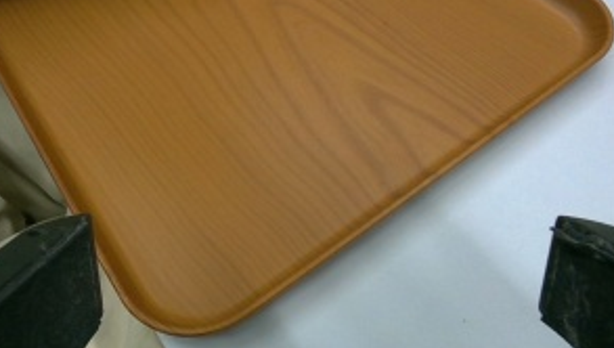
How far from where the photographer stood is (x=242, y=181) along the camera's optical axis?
20.1 centimetres

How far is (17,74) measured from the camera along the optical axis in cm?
23.7

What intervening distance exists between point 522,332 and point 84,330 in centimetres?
15.3

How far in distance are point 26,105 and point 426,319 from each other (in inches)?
8.46

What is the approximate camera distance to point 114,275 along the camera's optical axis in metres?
0.17

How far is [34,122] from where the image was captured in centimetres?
22.0

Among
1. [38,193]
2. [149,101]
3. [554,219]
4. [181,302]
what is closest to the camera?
[181,302]

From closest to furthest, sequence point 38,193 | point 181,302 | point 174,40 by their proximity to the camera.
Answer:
point 181,302 < point 174,40 < point 38,193

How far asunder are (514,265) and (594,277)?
10.8cm

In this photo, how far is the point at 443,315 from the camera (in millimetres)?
173

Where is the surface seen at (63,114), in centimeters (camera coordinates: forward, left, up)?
(22.2, 12.2, 3.0)

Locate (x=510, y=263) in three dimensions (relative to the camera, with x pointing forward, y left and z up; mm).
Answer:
(183, -80, -36)

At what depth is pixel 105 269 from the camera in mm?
173

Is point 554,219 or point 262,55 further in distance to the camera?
point 262,55

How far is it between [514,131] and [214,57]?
151 millimetres

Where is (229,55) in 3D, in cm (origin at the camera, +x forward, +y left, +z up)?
(23.9, 4.1, 6.1)

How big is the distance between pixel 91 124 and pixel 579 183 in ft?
0.74

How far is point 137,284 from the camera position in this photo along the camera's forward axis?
17.7cm

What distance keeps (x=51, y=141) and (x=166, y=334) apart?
11.6 cm

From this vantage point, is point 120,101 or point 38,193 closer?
point 120,101

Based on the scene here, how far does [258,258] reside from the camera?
0.18 meters

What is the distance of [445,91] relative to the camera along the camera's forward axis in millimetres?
224

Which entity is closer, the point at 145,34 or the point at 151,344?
the point at 151,344
